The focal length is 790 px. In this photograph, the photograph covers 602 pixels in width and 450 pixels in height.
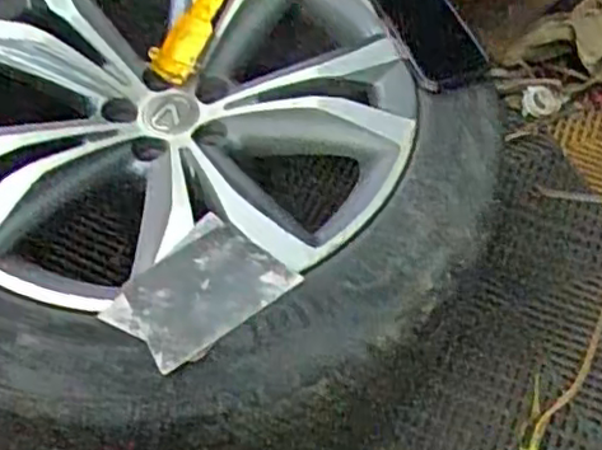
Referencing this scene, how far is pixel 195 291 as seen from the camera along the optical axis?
700 mm

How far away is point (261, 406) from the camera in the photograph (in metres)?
0.684

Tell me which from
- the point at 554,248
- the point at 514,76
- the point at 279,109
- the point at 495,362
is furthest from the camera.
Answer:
the point at 514,76

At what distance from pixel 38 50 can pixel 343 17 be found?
370 millimetres

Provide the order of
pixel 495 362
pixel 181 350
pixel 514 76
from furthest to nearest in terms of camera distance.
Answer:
pixel 514 76, pixel 495 362, pixel 181 350

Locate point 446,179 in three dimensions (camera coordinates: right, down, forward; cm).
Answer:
(14.4, -4.5, 76.9)

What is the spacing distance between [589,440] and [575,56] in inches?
22.79

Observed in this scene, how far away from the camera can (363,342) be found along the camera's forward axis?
708mm

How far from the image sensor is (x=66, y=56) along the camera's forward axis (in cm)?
88.8

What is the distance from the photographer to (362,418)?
0.754 m

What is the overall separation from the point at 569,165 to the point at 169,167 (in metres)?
0.611

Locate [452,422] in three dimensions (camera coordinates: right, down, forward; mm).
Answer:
(173, 226, 900)

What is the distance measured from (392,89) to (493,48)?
44.1 cm

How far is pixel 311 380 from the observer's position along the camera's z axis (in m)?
0.694

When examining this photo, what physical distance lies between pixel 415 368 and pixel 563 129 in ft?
1.829

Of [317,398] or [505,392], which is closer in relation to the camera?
[317,398]

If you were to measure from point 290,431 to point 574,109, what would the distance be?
0.717 m

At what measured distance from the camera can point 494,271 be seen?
101.6 cm

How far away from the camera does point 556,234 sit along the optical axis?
1066mm

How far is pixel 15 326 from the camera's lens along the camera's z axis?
2.254 ft

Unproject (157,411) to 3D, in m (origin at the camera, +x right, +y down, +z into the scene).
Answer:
(-0.119, 0.154, 0.666)

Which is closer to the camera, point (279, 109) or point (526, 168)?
point (279, 109)

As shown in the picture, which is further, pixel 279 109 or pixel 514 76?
pixel 514 76
